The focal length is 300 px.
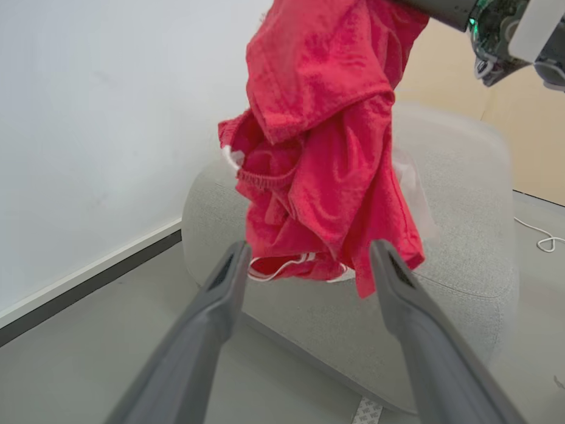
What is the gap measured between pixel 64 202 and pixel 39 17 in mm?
291

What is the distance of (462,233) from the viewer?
39.9cm

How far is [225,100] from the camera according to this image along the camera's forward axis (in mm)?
804

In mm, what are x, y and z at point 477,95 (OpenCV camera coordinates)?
(783, -472, 1141)

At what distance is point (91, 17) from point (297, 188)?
1.713ft

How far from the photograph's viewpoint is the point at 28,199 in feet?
1.663

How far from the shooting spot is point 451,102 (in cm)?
119.1

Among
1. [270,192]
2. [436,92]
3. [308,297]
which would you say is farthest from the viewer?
[436,92]

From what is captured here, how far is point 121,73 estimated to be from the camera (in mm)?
563

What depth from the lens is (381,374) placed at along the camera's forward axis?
1.317 feet

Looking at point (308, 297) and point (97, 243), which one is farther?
point (97, 243)

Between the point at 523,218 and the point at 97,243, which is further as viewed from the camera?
the point at 523,218

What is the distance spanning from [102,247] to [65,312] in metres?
0.147

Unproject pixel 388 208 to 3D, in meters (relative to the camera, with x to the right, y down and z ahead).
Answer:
(0.071, -0.002, 0.195)

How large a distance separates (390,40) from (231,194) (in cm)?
33.0

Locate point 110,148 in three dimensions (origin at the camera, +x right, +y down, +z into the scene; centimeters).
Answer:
(-33.2, -12.2, 59.8)

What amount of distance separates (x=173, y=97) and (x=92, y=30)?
191 millimetres

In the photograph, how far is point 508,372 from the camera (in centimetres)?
60.0

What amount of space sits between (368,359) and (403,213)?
306mm

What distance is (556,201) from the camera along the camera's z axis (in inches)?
54.74

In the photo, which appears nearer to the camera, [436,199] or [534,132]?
[436,199]

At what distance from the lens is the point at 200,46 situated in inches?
26.80

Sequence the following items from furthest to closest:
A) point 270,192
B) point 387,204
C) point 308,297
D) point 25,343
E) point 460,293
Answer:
point 25,343
point 308,297
point 460,293
point 270,192
point 387,204
